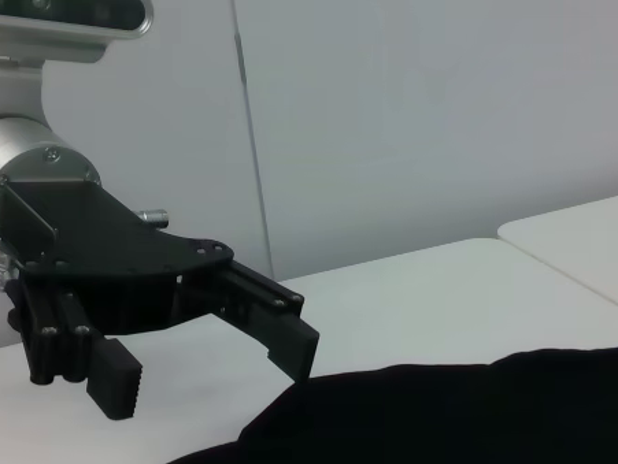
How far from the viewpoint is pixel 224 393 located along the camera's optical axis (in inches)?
23.50

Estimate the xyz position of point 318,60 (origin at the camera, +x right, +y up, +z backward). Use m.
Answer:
(0.009, 0.160, -0.772)

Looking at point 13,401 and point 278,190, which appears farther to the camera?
point 278,190

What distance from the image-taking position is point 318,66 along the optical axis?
77.4 centimetres

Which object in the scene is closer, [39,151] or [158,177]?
[39,151]

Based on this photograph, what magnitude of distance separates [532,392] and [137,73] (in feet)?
1.415

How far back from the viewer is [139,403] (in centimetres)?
59.8

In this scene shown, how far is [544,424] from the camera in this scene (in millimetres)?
503

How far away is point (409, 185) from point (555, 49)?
19.4 cm

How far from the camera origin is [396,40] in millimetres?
783

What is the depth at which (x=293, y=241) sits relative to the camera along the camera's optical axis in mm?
834

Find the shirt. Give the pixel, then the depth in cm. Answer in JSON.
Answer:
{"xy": [489, 445], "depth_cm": 48.4}

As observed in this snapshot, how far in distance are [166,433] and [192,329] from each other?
15.0 centimetres

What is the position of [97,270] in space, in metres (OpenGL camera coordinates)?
(-0.086, -0.016, -0.336)

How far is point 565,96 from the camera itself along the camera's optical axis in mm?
847

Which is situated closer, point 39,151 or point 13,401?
point 39,151

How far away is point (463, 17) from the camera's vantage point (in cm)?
79.0

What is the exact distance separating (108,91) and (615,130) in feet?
1.694
